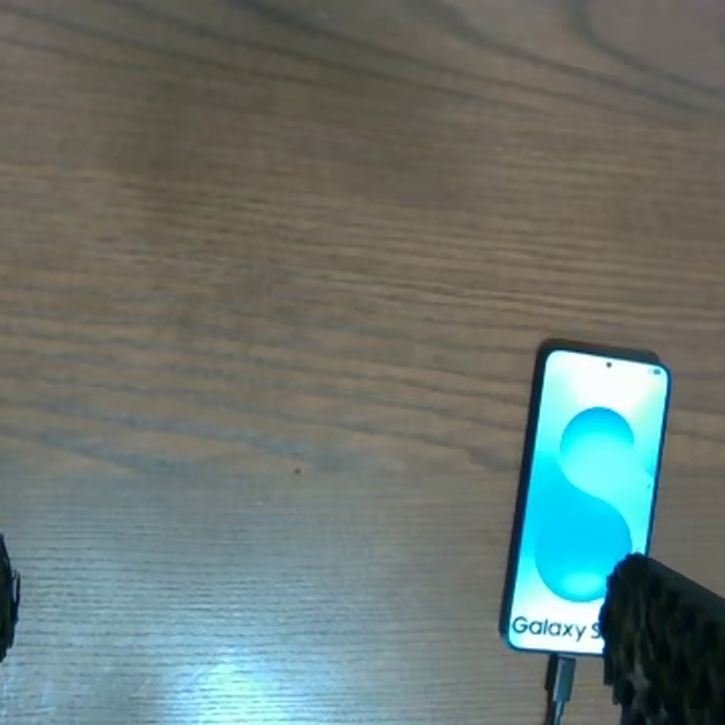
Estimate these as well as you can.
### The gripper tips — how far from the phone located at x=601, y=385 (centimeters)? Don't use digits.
Twenty-nine centimetres

